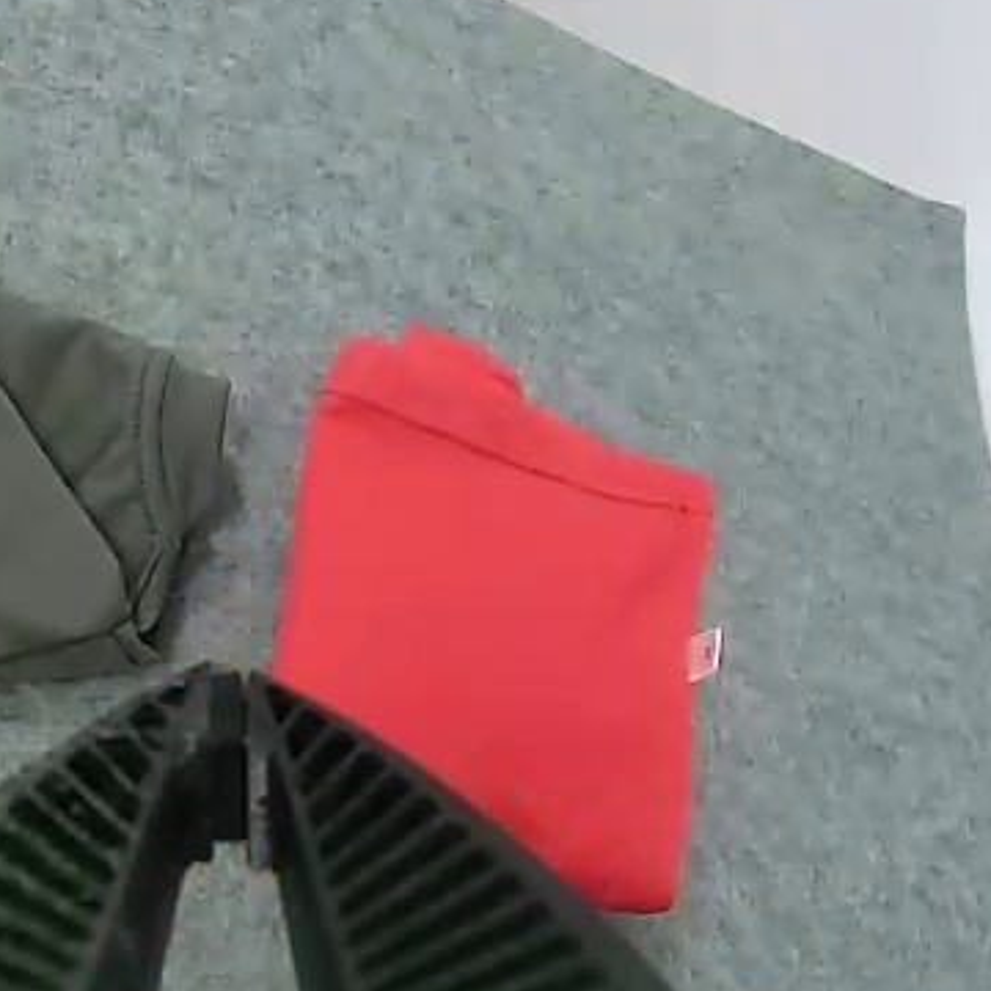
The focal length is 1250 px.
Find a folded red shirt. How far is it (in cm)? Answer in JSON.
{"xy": [488, 601], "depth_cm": 40.4}
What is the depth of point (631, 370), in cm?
52.0
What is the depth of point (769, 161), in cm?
62.4
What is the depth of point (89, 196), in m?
0.423
